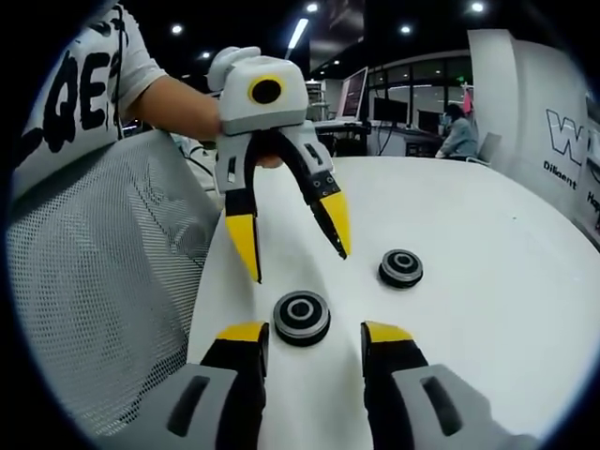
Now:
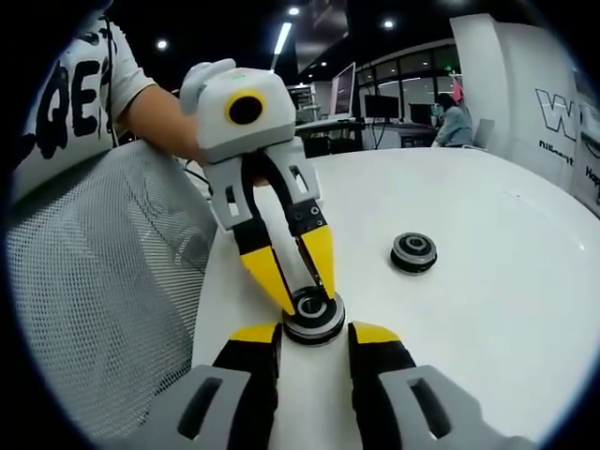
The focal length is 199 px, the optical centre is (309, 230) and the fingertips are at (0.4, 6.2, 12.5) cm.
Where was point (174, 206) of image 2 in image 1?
[175, 195]
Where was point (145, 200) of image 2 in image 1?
[147, 189]
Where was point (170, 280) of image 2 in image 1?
[166, 269]
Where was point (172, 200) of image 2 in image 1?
[172, 188]
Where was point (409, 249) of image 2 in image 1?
[396, 266]
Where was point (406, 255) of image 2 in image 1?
[393, 272]
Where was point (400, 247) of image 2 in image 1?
[388, 264]
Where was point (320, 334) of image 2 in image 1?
[307, 334]
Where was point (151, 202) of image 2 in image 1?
[152, 190]
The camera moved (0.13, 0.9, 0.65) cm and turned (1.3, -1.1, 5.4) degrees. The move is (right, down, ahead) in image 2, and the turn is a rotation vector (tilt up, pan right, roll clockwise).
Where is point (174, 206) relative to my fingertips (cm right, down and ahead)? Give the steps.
In image 1: (175, 195)
Lens distortion: too large to triangulate
Estimated depth ~ 22.3 cm
Right of the camera ~ -18.2 cm
Down from the camera ~ -3.2 cm
From the fingertips = (right, down, depth) - fingertips = (-18.2, -3.2, 22.3) - (0.4, 6.2, 12.5) = (-18.6, -9.4, 9.8) cm
Between the fingers? no
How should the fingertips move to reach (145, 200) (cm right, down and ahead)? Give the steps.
In image 1: (147, 189)
Lens distortion: too large to triangulate
Estimated depth ~ 17.6 cm
Right of the camera ~ -19.6 cm
Down from the camera ~ -3.6 cm
From the fingertips = (right, down, depth) - fingertips = (-19.6, -3.6, 17.6) - (0.4, 6.2, 12.5) = (-20.0, -9.8, 5.1) cm
Between the fingers? no
